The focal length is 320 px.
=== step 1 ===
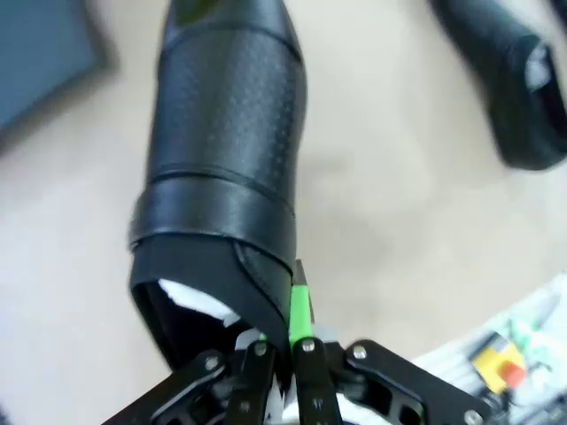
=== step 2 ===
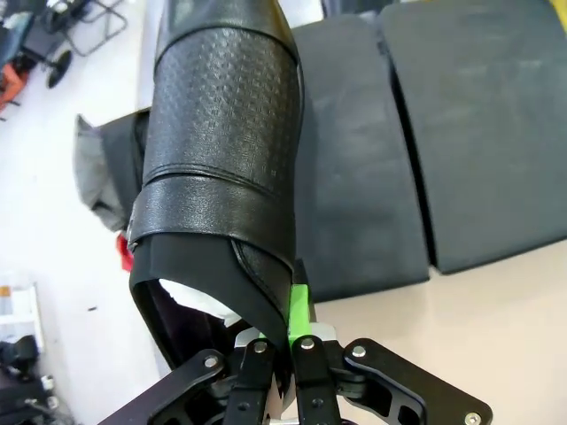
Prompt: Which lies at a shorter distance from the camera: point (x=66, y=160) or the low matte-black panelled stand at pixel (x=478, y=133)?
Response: The low matte-black panelled stand at pixel (x=478, y=133)

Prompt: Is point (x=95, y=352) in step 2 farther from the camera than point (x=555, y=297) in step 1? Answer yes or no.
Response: Yes

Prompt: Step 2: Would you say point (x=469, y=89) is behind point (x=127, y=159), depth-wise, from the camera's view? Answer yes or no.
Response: No

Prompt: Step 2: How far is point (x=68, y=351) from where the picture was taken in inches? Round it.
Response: 63 in

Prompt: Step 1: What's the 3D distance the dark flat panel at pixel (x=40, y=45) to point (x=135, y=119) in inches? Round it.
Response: 5 in

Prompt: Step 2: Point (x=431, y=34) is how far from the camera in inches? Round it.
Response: 9 in

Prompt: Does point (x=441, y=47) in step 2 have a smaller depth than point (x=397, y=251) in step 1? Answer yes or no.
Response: Yes

